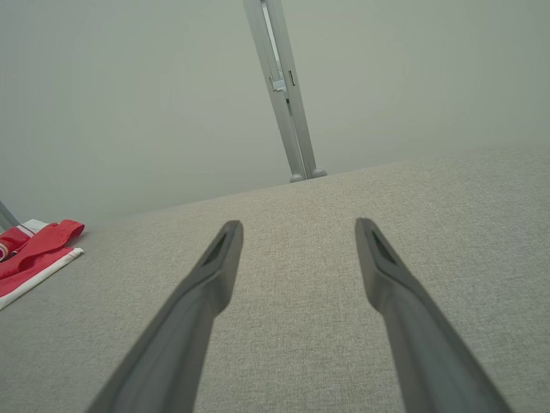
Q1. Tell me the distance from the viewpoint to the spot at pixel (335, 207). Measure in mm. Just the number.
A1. 368

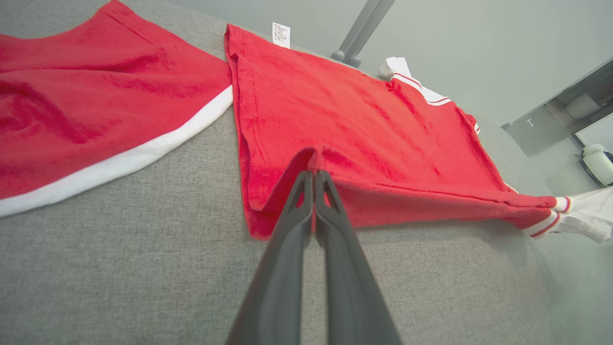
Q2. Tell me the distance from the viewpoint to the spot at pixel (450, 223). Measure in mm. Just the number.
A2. 264

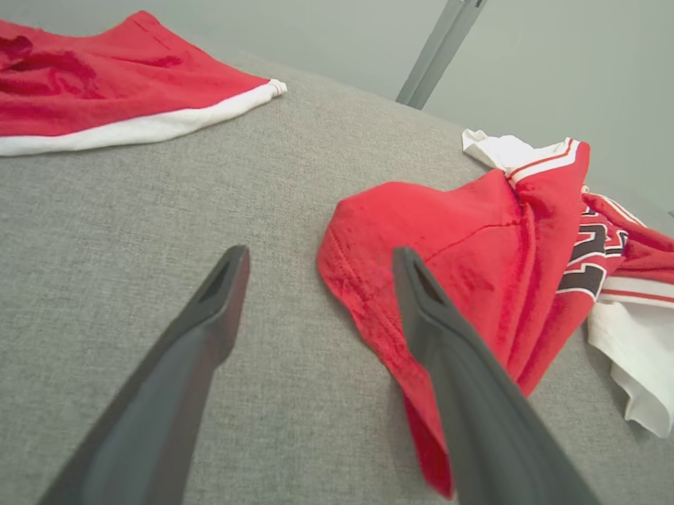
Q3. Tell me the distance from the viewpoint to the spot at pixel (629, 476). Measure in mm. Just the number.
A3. 215

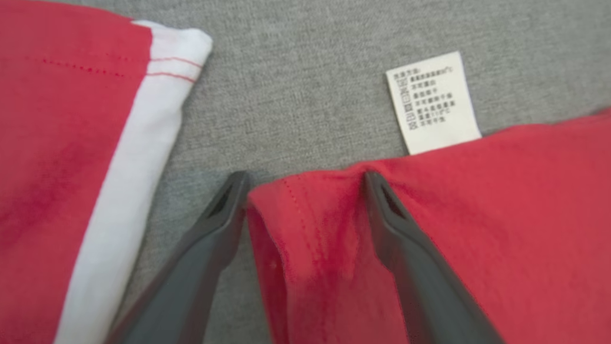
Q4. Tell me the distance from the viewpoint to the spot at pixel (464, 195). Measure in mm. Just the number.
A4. 101

